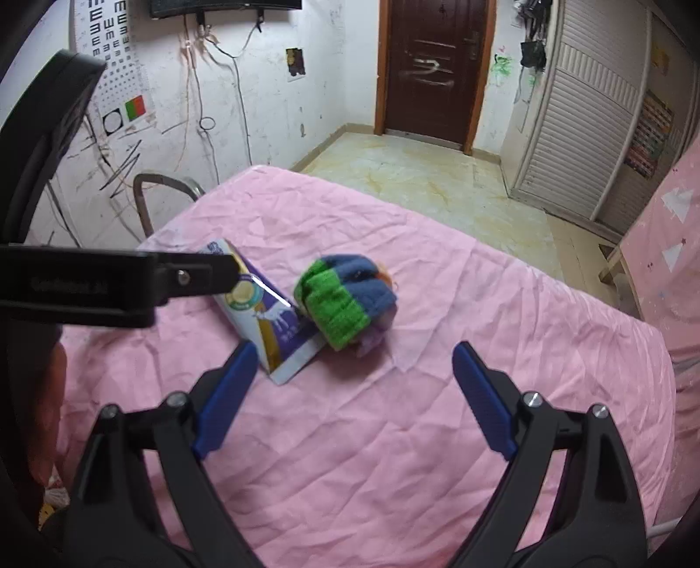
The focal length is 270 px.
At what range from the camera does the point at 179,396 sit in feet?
0.216

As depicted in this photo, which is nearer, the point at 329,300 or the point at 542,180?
the point at 329,300

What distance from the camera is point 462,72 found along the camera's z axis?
159.0 cm

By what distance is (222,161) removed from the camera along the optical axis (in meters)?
1.045

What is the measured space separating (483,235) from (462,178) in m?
0.640

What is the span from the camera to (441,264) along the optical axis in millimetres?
203

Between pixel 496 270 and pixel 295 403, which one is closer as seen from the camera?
pixel 295 403

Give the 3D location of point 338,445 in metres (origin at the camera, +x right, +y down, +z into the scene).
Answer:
(-0.009, 0.090, 0.122)

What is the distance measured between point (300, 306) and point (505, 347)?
0.138 metres

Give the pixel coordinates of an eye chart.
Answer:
(109,39)

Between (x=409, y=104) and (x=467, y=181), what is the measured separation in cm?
91.3

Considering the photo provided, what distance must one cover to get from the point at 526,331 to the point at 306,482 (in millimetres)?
174

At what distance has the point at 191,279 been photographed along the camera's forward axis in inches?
3.79

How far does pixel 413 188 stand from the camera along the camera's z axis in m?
1.652

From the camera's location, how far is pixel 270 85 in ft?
3.709

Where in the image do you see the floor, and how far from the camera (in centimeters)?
(419,184), 169.3 centimeters

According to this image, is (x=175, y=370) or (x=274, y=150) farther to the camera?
(x=274, y=150)

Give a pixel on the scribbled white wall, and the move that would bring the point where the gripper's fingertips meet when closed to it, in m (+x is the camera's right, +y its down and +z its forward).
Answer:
(271, 109), offset (-0.458, -0.955, 1.106)

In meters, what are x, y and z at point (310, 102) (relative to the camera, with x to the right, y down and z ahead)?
(-0.305, -1.206, 1.582)

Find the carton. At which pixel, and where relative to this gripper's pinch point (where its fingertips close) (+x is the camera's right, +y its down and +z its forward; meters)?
(271, 315), offset (-0.051, -0.012, 0.028)

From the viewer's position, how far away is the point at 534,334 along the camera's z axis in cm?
16.4
